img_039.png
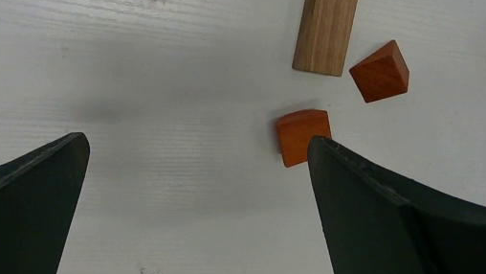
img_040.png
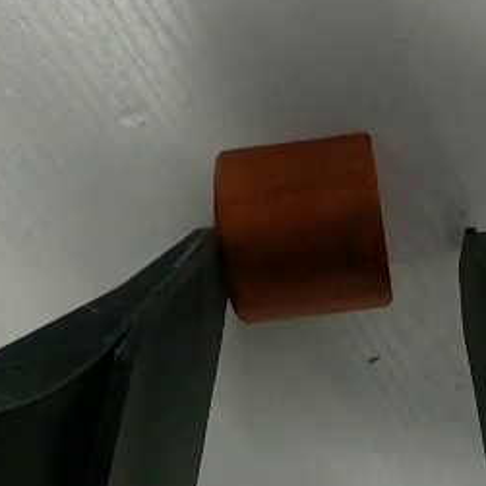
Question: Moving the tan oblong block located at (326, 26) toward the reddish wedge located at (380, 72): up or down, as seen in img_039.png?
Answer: down

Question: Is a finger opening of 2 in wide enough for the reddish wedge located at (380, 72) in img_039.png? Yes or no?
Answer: Yes.

